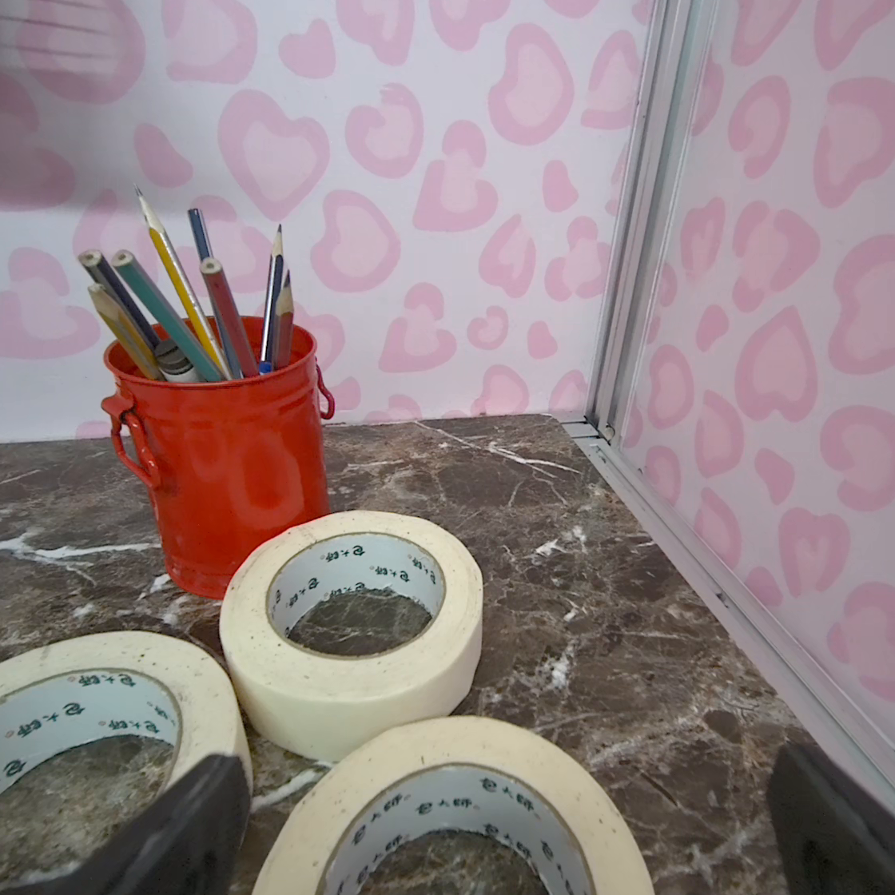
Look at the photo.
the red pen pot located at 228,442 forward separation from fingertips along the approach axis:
16 cm.
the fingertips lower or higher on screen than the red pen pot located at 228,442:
Lower.
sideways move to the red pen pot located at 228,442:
Left by 12 cm.
